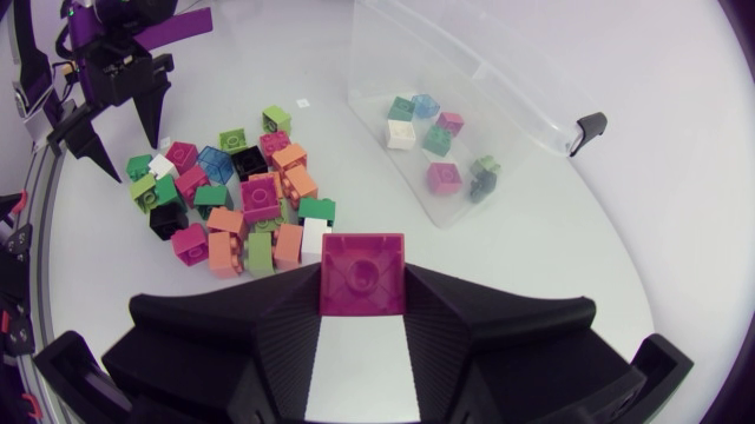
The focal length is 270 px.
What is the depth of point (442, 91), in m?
0.195
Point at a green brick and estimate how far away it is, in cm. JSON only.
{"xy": [137, 166], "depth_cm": 20.8}
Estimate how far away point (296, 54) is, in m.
0.428
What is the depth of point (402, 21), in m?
0.184
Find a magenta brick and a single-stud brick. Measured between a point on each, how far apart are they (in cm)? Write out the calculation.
Magenta brick: at (362, 257), depth ≈ 9.7 cm
Single-stud brick: at (214, 159), depth ≈ 23.5 cm
Offset in the image plane ≈ 16.2 cm
Depth offset = 23.5 − 9.7 = 13.8 cm
Total distance = √(offset in the image plane² + depth offset²) = √(16.2² + 13.8²) = 21.3 cm
